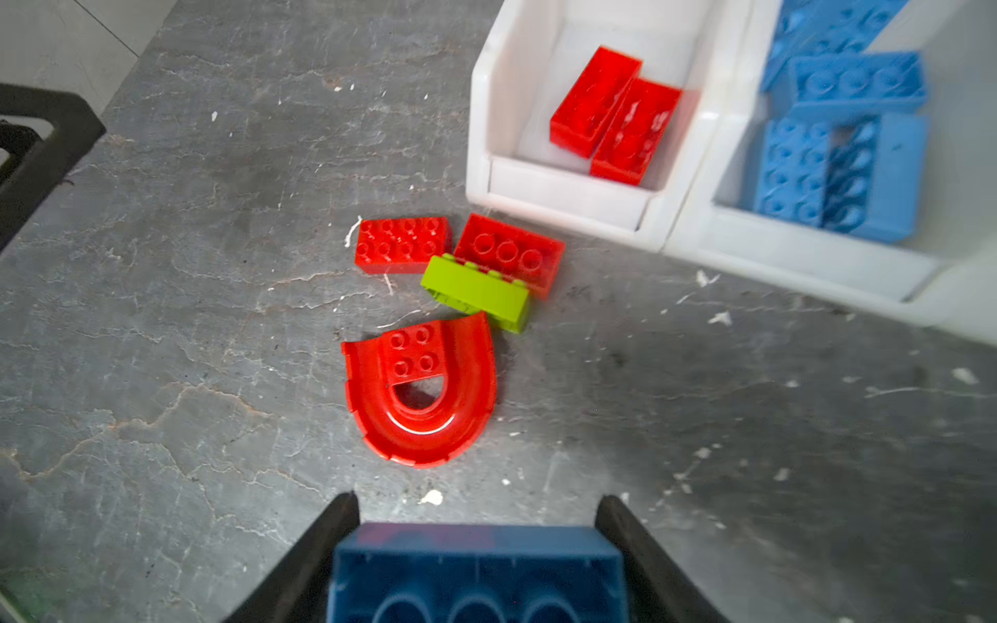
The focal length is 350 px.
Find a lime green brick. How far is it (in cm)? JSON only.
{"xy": [472, 290], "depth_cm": 20.6}
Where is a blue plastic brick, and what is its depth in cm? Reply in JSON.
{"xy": [836, 89], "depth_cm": 20.3}
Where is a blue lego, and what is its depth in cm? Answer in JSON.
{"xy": [787, 167], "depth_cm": 19.6}
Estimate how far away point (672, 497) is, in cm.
18.8
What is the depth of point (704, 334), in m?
0.205
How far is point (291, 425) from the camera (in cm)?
24.1
